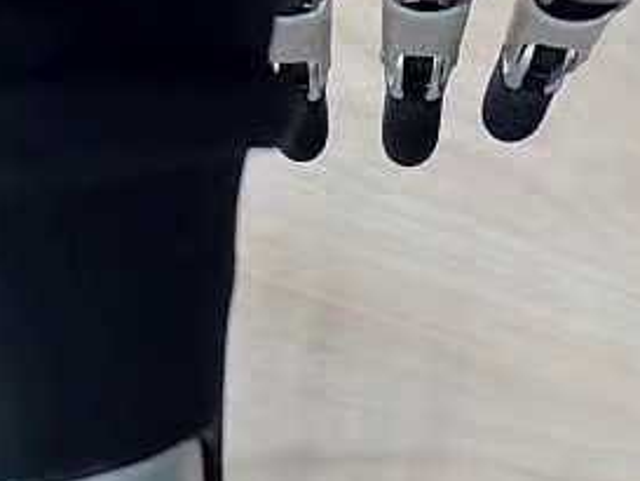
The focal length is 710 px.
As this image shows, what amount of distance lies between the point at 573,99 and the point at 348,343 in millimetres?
175

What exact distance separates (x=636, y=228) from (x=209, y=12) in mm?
368

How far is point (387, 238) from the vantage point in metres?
0.303

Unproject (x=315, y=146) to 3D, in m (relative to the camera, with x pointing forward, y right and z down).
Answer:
(0.178, -0.001, -0.023)

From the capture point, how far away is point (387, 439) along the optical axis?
0.291 meters

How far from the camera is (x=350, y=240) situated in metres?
0.294

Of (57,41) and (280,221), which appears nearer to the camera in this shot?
(57,41)

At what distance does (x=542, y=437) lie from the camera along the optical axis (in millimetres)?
330

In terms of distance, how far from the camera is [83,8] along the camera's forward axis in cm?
4.7

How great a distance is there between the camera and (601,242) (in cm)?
36.3

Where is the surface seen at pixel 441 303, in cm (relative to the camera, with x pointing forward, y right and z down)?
(31.3, 5.4, 2.9)

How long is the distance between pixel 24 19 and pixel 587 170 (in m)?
0.353

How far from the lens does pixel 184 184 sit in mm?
52

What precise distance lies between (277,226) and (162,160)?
0.751ft

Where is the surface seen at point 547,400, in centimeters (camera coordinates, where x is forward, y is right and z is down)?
(33.5, 11.0, 7.7)

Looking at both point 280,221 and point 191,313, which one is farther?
point 280,221

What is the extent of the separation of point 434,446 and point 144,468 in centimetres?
26.7

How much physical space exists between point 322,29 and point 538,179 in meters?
0.228

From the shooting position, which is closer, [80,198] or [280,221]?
[80,198]

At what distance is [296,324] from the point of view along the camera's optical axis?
0.912 ft

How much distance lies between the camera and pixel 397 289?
0.992 feet
